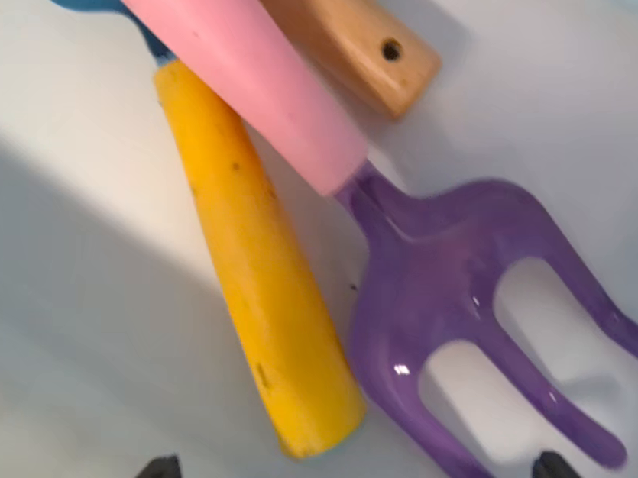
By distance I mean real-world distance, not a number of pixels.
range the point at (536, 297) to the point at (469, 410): 0.04 metres.
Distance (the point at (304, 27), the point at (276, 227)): 0.05 metres.
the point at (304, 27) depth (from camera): 0.14 metres.
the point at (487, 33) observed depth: 0.16 metres.
